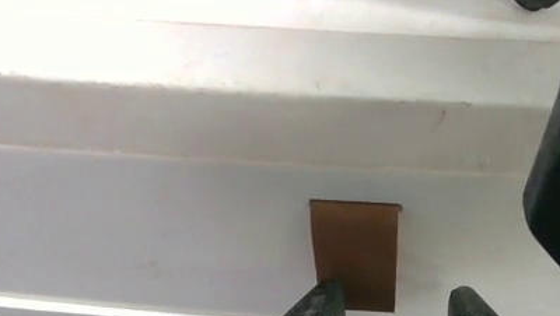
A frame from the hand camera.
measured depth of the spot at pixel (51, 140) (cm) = 14
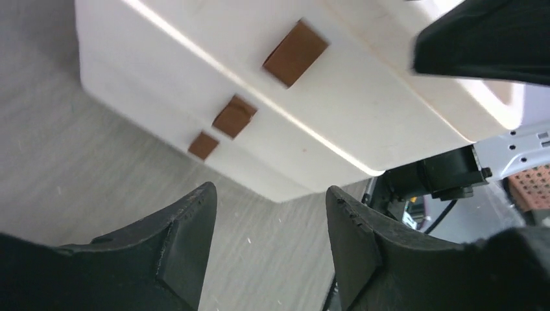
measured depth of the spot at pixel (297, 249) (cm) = 35
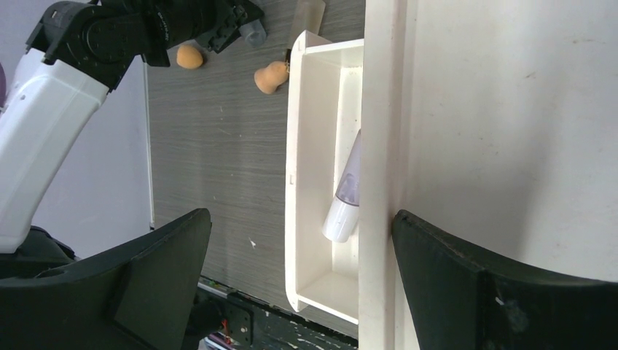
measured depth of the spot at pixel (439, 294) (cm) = 10
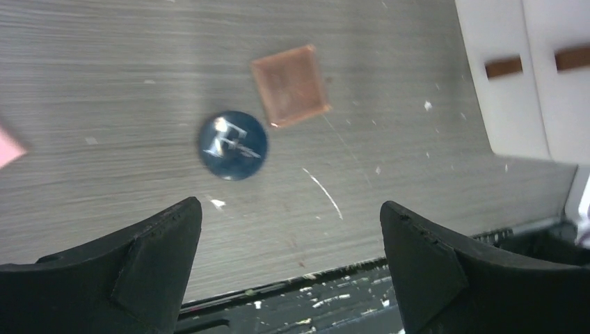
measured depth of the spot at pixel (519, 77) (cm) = 34
